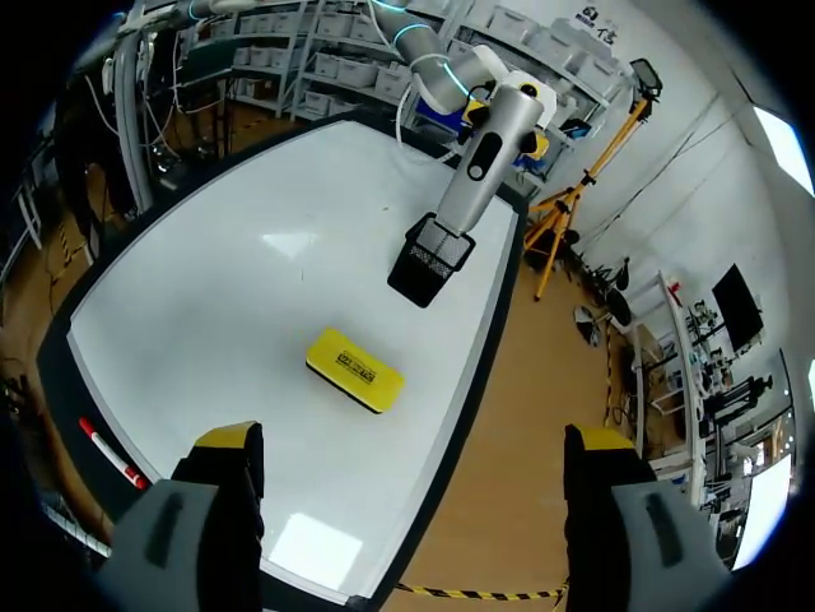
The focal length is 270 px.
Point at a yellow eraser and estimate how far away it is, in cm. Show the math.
Pixel: (372, 383)
Edges: (314, 343), (395, 399)
Size in the image = sqrt((395 - 314)^2 + (399 - 343)^2) = 98 px
Actual size: about 10.7 cm
Distance = focal length * actual size / size in the image = 270 * 10.7 / 98 = 29.5 cm
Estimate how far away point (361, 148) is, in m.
0.570
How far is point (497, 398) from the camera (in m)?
1.275
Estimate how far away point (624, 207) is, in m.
1.737
